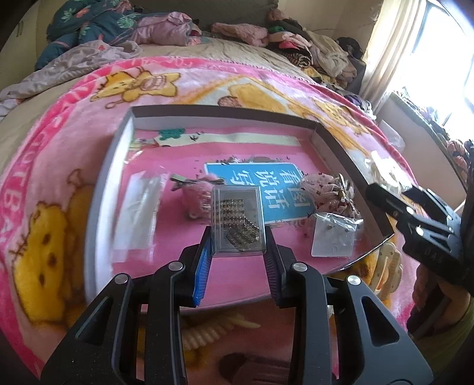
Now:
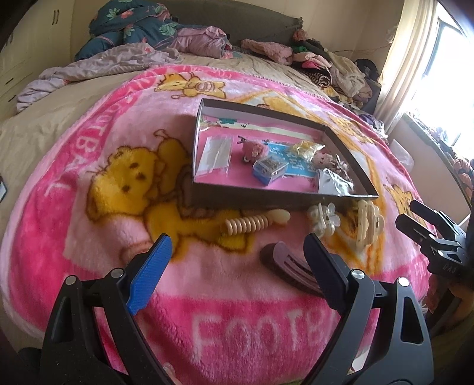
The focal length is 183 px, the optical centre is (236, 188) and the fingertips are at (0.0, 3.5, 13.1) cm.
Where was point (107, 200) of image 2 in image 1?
[27, 301]
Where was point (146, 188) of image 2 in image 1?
[59, 281]
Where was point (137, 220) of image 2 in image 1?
[59, 331]
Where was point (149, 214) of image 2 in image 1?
[68, 322]
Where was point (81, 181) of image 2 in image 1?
[7, 265]
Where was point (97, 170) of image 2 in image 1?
[18, 246]
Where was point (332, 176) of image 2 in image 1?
[335, 220]
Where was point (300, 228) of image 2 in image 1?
[280, 326]
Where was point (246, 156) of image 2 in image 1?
[192, 210]
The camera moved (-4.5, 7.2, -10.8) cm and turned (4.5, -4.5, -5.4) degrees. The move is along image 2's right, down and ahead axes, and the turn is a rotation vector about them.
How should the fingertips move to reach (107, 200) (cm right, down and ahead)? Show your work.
Same point in image 1: (27, 301)
Lens distortion: too large to triangulate
Estimated depth ≈ 16.1 cm
Right of the camera ≈ -14.0 cm
Down from the camera ≈ 1.3 cm
Offset = (right, down, depth) − fingertips = (-14.0, 1.3, 16.1) − (0.0, 3.5, 13.1) = (-14.0, -2.2, 3.0) cm
Between the fingers? no
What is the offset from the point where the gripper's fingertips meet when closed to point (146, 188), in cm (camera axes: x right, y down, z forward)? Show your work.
Same point in image 1: (59, 281)
Lens distortion: too large to triangulate
Estimated depth ≈ 19.6 cm
Right of the camera ≈ -10.6 cm
Down from the camera ≈ 0.0 cm
Offset = (right, down, depth) − fingertips = (-10.6, 0.0, 19.6) − (0.0, 3.5, 13.1) = (-10.6, -3.5, 6.5) cm
Between the fingers? no
